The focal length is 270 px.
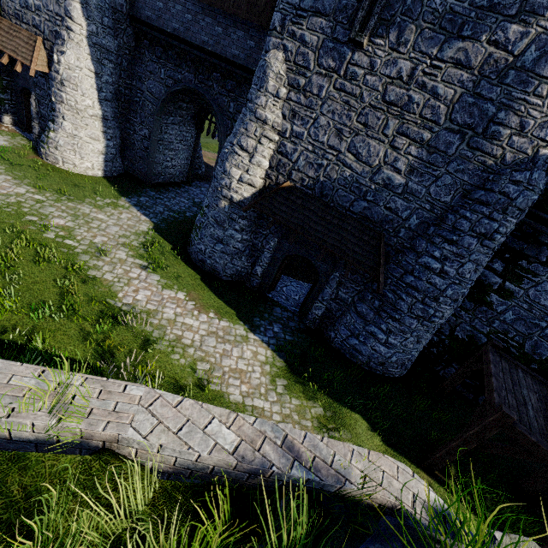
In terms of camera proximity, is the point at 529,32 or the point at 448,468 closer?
the point at 529,32

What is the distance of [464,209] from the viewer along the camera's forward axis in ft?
29.0

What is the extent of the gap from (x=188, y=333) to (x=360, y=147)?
8986 mm

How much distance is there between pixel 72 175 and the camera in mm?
15773

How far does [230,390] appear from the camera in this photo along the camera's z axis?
8664mm

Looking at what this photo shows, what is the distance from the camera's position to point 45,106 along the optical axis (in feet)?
51.7

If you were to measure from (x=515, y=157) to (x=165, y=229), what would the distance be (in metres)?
14.7

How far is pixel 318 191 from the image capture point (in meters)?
10.8

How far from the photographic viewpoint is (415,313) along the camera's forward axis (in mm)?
9914

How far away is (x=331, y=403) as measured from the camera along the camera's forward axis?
30.5 ft

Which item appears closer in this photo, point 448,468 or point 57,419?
point 57,419

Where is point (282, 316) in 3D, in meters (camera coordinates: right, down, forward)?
(0.42, 1.96, 12.65)

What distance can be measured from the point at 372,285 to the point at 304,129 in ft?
21.4

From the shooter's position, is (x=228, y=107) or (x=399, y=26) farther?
(x=228, y=107)

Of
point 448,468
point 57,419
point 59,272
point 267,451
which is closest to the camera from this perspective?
point 57,419

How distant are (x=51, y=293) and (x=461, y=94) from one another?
14186mm

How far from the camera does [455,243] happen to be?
904 cm

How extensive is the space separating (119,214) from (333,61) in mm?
12058

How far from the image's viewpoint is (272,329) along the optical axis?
11.6m

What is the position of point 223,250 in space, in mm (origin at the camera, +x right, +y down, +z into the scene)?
(-2385, -1102, 12828)

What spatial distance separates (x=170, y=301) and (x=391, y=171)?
31.0 ft

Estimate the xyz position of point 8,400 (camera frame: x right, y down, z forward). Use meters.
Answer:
(-2.27, 1.08, 2.35)

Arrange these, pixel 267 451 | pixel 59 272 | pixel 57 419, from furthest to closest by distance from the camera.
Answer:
pixel 59 272
pixel 267 451
pixel 57 419
